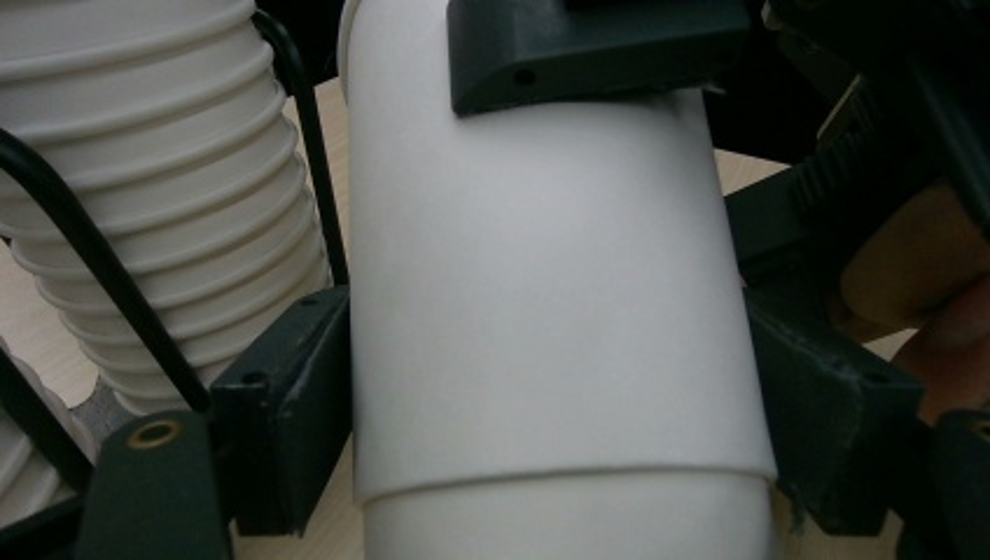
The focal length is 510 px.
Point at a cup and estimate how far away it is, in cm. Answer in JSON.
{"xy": [538, 269], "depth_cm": 6.4}
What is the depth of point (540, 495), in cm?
5.8
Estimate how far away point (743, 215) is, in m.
0.131
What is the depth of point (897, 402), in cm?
6.3
